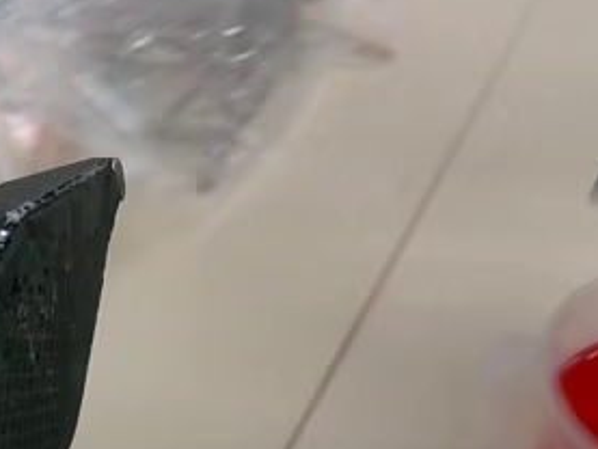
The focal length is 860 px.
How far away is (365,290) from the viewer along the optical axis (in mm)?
427

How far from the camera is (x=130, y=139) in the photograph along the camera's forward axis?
387 mm

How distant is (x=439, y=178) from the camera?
1.598 feet

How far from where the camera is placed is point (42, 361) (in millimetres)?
80

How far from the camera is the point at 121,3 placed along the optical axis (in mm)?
497

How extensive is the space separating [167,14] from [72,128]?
128mm

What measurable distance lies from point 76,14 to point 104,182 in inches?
16.17

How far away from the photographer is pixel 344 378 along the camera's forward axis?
1.271 ft

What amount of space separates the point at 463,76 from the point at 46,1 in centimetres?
26.8

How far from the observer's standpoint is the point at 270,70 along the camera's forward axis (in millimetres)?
521

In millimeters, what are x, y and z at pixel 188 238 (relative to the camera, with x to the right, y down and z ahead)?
(-58, 7, 462)

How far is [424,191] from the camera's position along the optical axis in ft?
1.573

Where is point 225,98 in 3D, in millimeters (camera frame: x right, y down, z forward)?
(-42, -73, 486)

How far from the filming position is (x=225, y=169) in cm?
49.1

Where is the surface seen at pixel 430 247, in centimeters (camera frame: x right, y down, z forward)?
(6.9, 1.1, 44.6)

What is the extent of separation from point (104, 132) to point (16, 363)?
32.3 centimetres

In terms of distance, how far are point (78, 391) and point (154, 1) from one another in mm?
445

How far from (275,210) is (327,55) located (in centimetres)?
14.8
